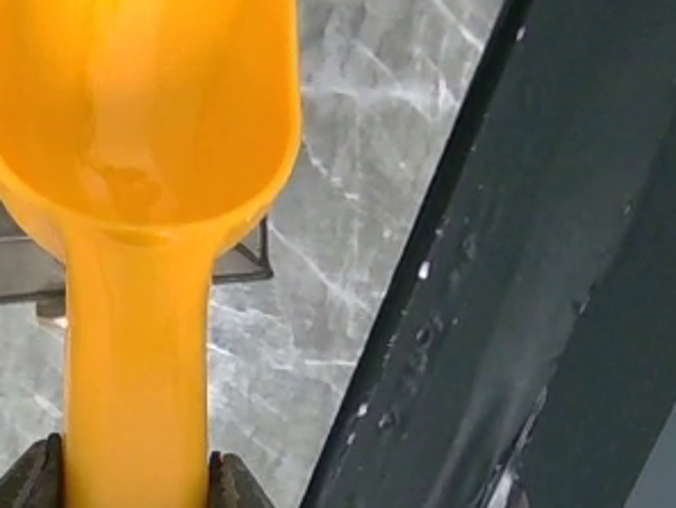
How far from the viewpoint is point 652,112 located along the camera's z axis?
0.322 m

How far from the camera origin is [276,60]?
166mm

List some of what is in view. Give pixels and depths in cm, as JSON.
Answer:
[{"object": "scoop", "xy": [137, 17], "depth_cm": 16.8}]

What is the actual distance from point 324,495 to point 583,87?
0.161 meters

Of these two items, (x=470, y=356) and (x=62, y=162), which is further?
(x=470, y=356)

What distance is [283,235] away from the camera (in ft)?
0.956

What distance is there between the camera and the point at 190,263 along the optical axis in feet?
0.442

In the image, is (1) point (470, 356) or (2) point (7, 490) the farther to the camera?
(1) point (470, 356)

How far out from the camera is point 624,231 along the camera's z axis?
328mm

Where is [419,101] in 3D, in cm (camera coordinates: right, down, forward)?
(2.4, -4.7, 29.7)

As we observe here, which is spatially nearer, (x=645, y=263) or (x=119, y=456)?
(x=119, y=456)

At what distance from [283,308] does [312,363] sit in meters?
0.023

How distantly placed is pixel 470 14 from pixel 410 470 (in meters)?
0.154

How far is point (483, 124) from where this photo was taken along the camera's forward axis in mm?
305

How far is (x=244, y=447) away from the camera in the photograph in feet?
0.995

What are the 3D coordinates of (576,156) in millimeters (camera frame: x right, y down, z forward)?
(77, -31, 317)

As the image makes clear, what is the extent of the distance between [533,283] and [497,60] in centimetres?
7.5

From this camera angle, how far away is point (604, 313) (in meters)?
0.332
